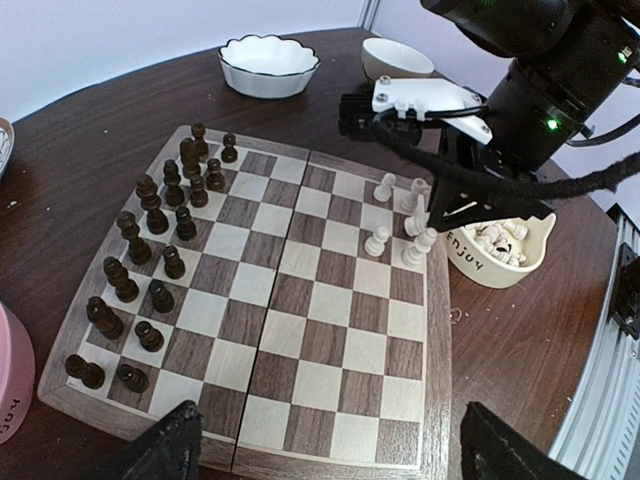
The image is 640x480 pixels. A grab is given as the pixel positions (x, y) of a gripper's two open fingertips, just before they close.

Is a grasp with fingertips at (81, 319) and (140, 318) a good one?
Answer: Yes

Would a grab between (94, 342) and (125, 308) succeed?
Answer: Yes

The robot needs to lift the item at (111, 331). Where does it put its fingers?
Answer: [[78, 319], [144, 327]]

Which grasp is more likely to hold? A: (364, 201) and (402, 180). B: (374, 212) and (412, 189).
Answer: A

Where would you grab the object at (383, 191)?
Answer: [[372, 179], [398, 203]]

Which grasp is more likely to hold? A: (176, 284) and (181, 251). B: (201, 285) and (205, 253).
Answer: A

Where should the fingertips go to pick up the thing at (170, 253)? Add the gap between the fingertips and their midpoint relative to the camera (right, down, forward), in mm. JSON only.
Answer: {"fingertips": [[165, 280], [185, 255]], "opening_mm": 25, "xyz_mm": [-110, 13, 223]}

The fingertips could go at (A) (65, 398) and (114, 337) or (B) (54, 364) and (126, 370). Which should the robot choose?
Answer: B

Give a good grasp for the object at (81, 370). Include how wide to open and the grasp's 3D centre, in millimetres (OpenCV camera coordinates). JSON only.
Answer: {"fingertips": [[79, 399], [101, 350]], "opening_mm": 36, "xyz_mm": [-150, 78, 166]}

